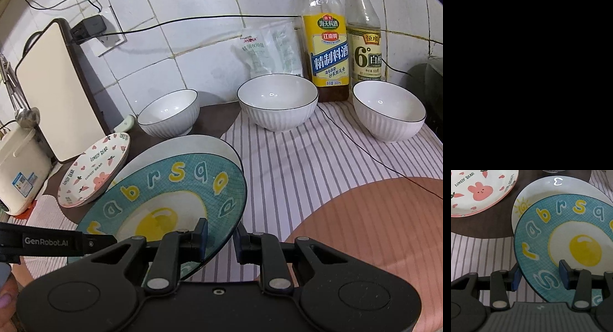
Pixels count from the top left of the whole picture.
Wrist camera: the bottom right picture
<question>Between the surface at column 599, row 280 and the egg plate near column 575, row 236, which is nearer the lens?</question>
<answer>the surface at column 599, row 280</answer>
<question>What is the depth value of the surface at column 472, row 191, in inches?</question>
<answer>approx. 9.5 inches</answer>
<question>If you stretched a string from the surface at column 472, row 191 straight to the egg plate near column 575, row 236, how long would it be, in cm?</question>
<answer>approx. 21.1 centimetres</answer>
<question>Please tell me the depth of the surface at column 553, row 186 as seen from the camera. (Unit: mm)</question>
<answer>approx. 236 millimetres</answer>
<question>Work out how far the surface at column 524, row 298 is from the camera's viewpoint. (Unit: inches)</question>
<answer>approx. 7.5 inches</answer>
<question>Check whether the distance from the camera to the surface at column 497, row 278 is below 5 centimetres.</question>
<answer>no</answer>
